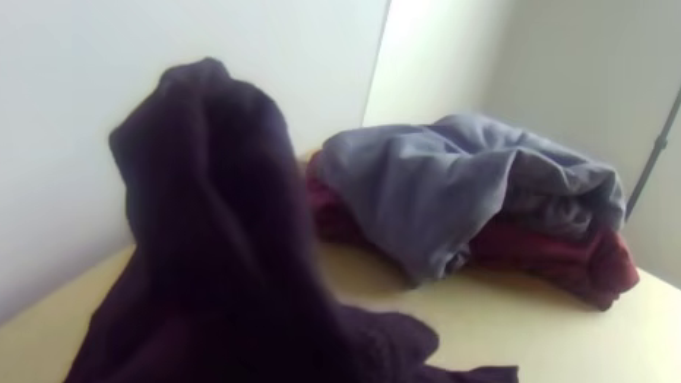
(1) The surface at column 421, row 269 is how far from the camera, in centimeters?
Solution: 35.4 cm
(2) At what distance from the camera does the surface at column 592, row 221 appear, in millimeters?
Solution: 388 mm
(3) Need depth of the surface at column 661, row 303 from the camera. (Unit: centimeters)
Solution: 41.3 cm
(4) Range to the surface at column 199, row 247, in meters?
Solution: 0.108 m
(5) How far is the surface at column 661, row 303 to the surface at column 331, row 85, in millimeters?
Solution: 560 mm
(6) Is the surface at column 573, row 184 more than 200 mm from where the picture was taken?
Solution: Yep
